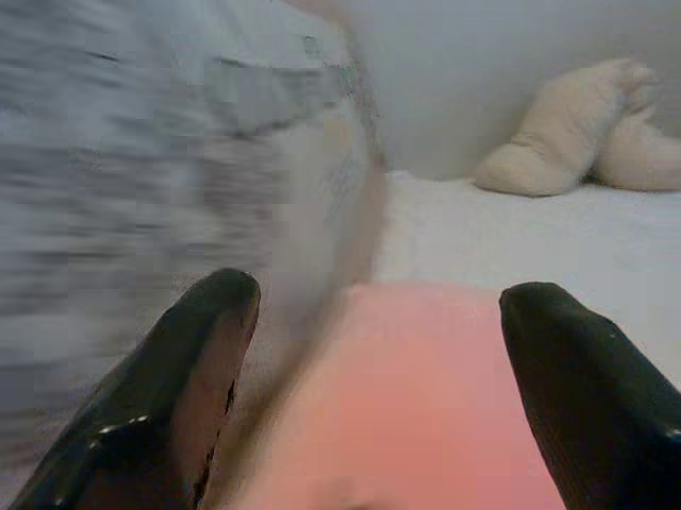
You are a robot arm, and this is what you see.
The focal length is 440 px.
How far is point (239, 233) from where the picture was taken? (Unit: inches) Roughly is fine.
11 inches
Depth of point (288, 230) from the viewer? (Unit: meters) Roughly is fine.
0.37 meters
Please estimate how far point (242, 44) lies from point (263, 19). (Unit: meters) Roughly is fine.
0.08 meters
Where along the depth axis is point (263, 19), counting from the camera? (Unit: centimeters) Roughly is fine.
39 centimeters
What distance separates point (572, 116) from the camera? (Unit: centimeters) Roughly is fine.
96 centimeters
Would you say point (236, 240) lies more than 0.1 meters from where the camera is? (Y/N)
Y
